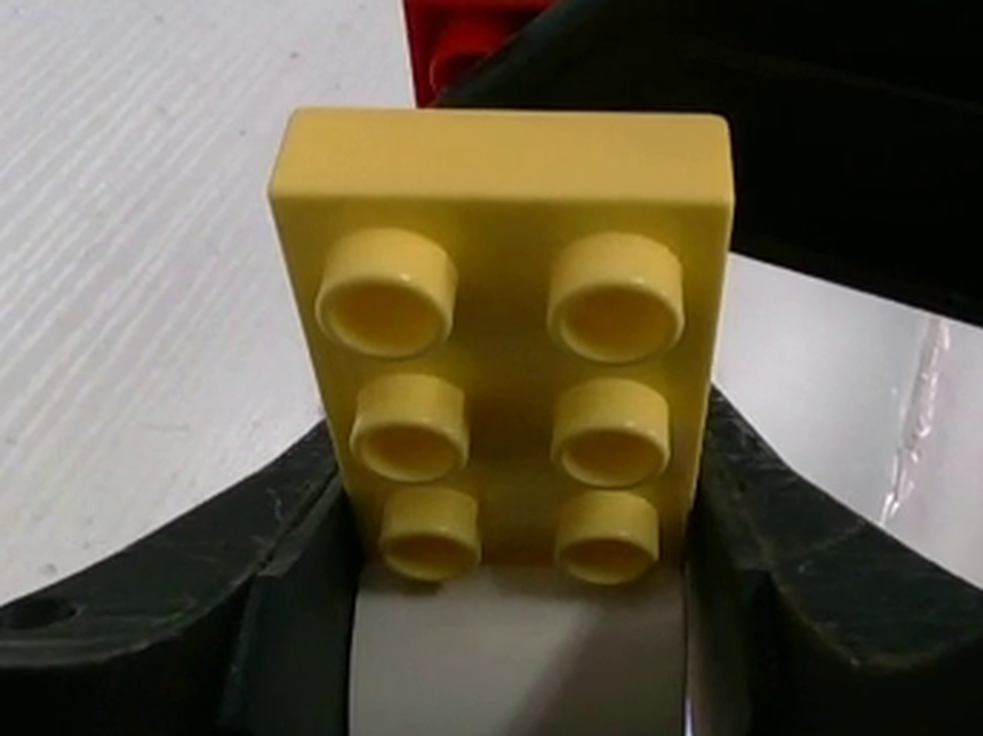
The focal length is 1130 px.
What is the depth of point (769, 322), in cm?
44.3
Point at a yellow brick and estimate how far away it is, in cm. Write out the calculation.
Location: (505, 276)
Opposite edges: (308, 341), (712, 348)
Apparent span = √((712 - 308)² + (348 - 341)²) = 404 px
Real span ≈ 3.2 cm
Depth = focal length × real span / apparent span = 1130 × 3.2 / 404 = 9.0 cm
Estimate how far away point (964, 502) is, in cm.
51.4
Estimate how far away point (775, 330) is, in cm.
44.5
